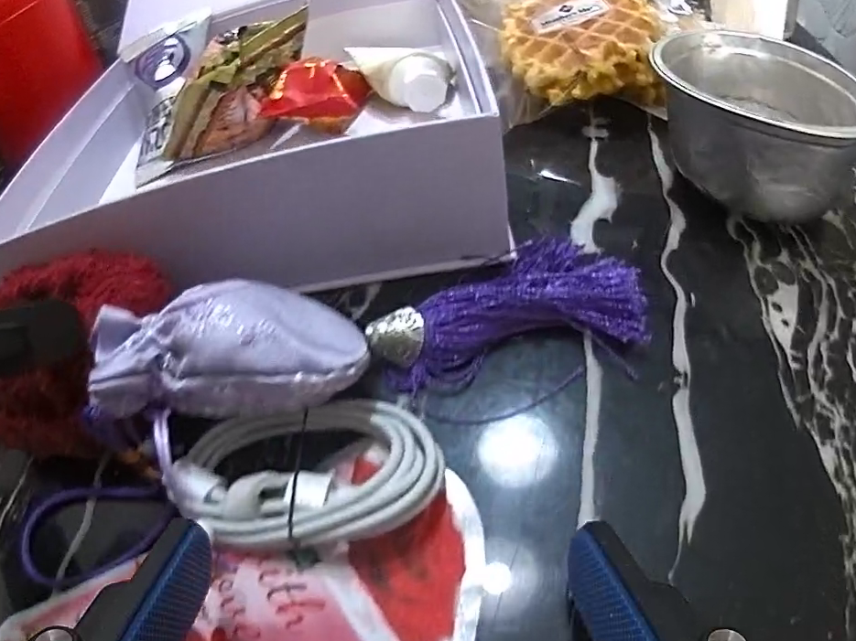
Question: Would you mind estimating how wide the lilac satin pouch is?
Answer: 0.03 m

